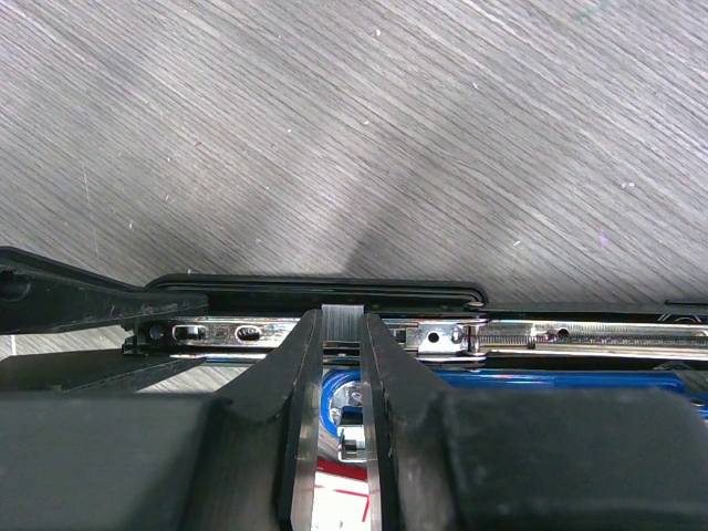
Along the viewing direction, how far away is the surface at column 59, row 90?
Estimated at 194 mm.

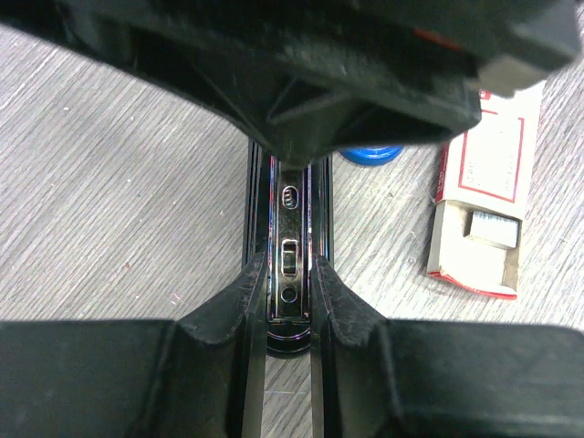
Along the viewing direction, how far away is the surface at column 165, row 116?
Estimated at 180 mm.

